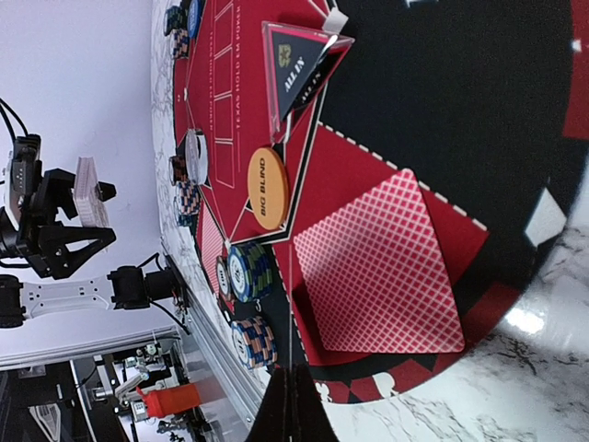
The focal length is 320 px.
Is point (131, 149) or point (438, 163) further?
point (131, 149)

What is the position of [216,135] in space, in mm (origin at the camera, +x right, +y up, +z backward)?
(-62, 72, -268)

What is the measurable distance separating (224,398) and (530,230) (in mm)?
509

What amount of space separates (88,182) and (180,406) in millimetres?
806

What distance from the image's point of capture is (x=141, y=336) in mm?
829

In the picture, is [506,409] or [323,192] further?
[323,192]

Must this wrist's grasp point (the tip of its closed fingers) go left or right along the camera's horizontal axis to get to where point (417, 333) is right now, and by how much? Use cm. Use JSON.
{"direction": "right", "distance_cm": 4.6}

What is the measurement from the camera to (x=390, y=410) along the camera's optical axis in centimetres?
12.0

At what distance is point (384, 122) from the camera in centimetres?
10.4

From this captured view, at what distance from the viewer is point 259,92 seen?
0.183 m

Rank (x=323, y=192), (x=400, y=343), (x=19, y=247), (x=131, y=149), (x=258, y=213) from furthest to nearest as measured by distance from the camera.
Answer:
(x=131, y=149) → (x=19, y=247) → (x=258, y=213) → (x=323, y=192) → (x=400, y=343)

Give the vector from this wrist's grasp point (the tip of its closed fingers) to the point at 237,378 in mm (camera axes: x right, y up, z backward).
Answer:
(-60, -141, -254)

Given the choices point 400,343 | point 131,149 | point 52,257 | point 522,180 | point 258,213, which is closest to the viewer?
point 522,180

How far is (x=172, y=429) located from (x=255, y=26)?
13.048ft

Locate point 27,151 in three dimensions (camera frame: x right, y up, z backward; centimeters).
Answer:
(-22.4, 5.8, -20.6)

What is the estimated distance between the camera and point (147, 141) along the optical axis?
767mm

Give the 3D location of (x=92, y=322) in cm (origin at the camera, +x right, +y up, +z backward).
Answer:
(-55.7, -29.8, -76.0)

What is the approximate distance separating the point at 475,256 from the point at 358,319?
0.065 meters

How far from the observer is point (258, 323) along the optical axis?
0.224 m

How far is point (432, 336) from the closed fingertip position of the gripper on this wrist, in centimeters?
5.0

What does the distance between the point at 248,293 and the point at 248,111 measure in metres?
0.119

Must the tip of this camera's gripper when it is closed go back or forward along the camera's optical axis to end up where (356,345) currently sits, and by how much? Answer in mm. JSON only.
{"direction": "forward", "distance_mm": 41}

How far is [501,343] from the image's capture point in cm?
7.5

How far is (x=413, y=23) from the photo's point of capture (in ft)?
0.274

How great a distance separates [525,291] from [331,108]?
0.330 feet

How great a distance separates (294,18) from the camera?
0.461 ft

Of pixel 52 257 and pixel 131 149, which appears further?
pixel 131 149
